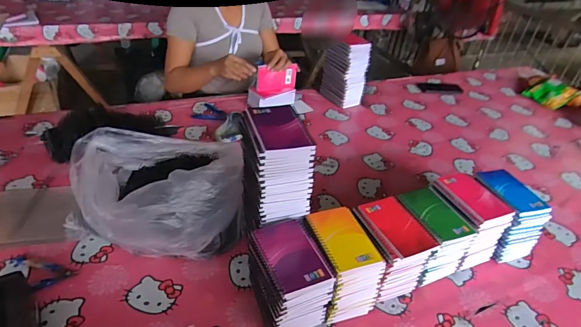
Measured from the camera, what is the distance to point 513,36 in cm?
206.0

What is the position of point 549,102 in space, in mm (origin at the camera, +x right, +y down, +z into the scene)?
(1018, -239, 1477)

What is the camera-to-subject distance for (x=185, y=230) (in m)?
0.676

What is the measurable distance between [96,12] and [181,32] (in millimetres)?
1308

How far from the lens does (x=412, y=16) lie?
103.91 inches

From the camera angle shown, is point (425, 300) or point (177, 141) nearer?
point (425, 300)

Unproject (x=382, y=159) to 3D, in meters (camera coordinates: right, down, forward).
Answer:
(0.263, -0.010, 1.073)

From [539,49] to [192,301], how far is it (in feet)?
6.958

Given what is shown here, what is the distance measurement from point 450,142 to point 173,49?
0.964 metres

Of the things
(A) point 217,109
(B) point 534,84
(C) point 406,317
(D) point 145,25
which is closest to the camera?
(C) point 406,317

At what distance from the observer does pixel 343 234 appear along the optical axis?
0.633m

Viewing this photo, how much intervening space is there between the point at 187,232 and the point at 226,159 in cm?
15.0

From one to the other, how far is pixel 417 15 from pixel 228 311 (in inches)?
97.53

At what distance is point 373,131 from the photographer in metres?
1.215

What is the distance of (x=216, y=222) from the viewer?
0.714 m

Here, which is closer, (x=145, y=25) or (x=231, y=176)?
(x=231, y=176)

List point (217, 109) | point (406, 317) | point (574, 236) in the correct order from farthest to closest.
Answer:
point (217, 109) → point (574, 236) → point (406, 317)

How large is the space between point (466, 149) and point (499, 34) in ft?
4.519

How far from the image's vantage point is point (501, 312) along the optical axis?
0.704 metres

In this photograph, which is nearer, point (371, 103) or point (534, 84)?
point (371, 103)

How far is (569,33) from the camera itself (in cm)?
178.9

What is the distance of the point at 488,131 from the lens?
1.271 meters

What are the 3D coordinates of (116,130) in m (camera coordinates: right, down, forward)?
(-0.389, -0.073, 0.841)
